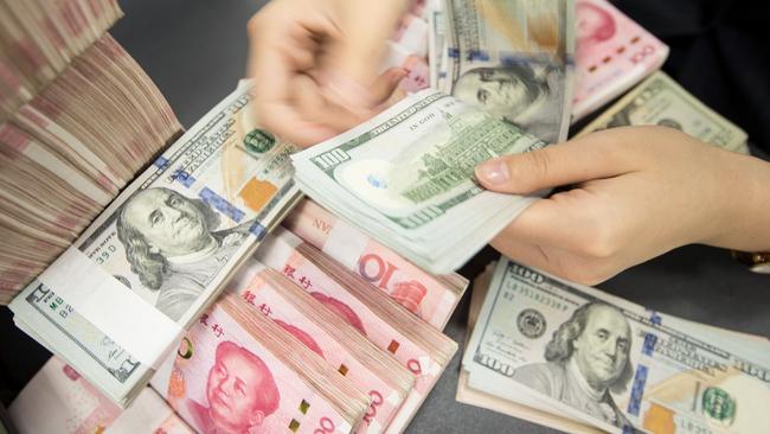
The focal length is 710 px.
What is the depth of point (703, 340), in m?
0.300
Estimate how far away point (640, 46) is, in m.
0.347
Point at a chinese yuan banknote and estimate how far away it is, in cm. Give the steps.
Location: (378, 263)
Edge pixels: (290, 214), (454, 308)
Span in the image = sqrt((454 - 290)**2 + (308 - 214)**2) = 189 px
Physical span ~ 7.7 cm
Depth = focal length * physical span / span in the image = 710 * 7.7 / 189 = 28.9 cm
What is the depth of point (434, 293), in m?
0.281
